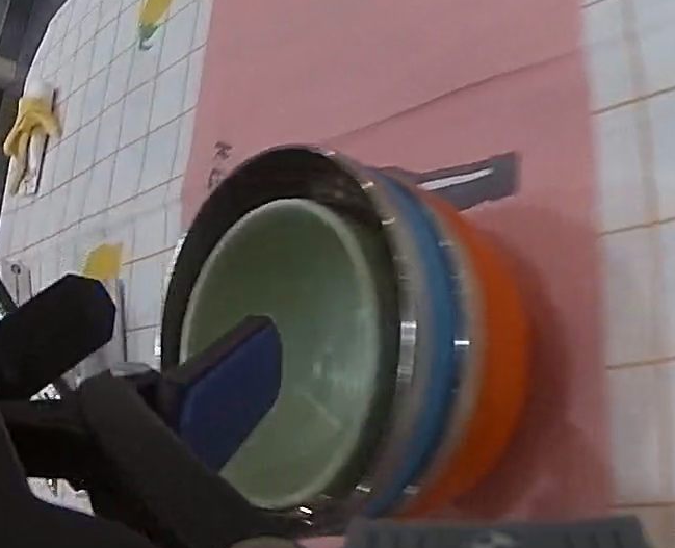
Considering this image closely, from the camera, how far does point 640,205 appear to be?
257 mm

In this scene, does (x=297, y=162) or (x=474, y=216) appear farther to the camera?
(x=474, y=216)

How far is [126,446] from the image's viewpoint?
8.4cm

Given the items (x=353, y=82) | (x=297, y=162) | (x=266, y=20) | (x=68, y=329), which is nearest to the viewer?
(x=68, y=329)

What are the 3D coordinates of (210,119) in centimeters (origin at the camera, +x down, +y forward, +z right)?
(-9.7, 49.3, -8.3)

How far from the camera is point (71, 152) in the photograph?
0.685 m

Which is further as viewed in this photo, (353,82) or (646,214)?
(353,82)

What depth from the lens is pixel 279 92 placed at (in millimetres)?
438

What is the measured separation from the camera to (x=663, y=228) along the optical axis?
0.817 ft

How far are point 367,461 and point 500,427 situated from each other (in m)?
0.050

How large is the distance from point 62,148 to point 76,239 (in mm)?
122

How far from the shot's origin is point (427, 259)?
0.216 metres

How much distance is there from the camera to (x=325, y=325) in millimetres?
239

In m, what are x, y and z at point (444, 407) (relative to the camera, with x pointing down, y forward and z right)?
(0.037, 0.214, 0.029)

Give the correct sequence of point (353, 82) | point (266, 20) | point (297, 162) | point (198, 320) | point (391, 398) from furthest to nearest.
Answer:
1. point (266, 20)
2. point (353, 82)
3. point (198, 320)
4. point (297, 162)
5. point (391, 398)

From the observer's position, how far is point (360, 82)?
1.259 feet

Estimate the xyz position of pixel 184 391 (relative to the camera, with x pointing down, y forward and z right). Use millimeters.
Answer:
(17, 110, -22)

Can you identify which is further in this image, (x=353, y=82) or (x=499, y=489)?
(x=353, y=82)

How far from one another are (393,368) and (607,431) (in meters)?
0.092

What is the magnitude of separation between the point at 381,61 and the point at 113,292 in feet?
0.930

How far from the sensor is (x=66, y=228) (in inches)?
25.74

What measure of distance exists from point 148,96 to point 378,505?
440 millimetres

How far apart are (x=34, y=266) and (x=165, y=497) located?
682mm
